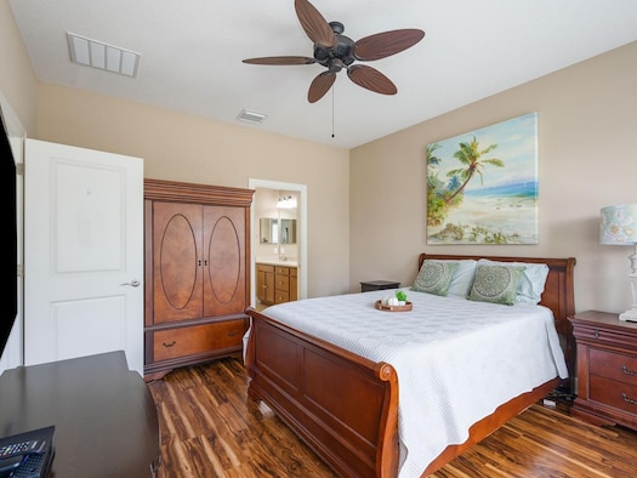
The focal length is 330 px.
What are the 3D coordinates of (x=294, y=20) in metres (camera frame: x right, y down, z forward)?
(-0.16, -1.50, 2.30)

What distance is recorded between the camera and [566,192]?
2747 millimetres

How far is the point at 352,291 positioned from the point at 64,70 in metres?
4.19

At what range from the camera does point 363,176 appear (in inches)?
199

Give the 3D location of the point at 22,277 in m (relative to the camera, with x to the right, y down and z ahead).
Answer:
(-2.09, 0.27, 2.52)

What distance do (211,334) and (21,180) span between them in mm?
1972

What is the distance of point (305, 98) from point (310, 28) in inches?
64.6

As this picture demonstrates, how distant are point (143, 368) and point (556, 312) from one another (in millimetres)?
3657

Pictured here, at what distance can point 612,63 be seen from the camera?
2478 mm

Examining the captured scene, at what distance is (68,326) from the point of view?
2697 mm

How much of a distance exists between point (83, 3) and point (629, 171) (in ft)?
13.2

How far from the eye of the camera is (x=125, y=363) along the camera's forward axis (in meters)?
1.58

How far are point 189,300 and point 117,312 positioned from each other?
63cm

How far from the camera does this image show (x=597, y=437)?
206 cm

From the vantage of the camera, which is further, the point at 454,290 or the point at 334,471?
the point at 454,290

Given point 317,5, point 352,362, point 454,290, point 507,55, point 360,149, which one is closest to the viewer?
point 352,362

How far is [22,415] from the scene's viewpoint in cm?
114

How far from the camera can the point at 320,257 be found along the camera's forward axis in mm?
5037

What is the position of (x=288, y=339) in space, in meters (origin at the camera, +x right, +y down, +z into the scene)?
(-0.20, 0.69, 2.32)

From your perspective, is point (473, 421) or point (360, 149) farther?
point (360, 149)

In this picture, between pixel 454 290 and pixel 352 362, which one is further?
pixel 454 290

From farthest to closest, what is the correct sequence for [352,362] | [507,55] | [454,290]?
[454,290]
[507,55]
[352,362]

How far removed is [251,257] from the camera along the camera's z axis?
157 inches
